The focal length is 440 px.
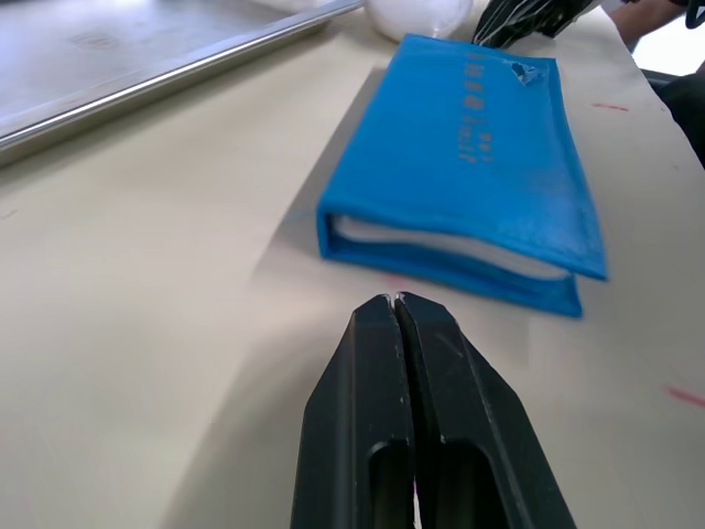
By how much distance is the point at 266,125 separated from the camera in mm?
178

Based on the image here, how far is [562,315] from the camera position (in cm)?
12.5

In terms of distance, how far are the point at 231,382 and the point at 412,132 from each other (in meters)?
0.103

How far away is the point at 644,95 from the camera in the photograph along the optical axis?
258 millimetres

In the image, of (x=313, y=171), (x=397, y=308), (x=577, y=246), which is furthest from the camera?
(x=313, y=171)

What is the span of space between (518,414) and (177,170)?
0.438 feet

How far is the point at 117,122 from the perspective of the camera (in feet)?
0.551

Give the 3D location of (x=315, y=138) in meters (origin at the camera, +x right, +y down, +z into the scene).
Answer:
(-0.015, -0.050, 0.175)

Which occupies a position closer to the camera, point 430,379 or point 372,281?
point 430,379

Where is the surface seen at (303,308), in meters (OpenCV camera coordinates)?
(-0.013, 0.012, 0.115)

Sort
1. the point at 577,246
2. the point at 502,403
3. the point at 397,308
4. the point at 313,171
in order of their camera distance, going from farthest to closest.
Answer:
the point at 313,171, the point at 577,246, the point at 397,308, the point at 502,403

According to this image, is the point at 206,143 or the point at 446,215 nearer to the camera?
the point at 446,215

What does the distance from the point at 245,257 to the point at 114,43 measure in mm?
180

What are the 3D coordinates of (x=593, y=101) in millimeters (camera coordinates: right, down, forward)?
(135, -90, 244)

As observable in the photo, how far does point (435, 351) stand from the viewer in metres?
0.070

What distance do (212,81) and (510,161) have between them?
5.63 inches

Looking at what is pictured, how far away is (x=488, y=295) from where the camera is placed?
127mm

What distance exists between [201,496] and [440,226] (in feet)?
0.266

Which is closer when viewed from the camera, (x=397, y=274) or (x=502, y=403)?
(x=502, y=403)

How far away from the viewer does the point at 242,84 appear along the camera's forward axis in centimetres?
20.5

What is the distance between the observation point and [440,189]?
12.7 cm

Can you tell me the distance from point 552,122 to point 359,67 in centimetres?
10.8

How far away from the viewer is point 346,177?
0.414ft
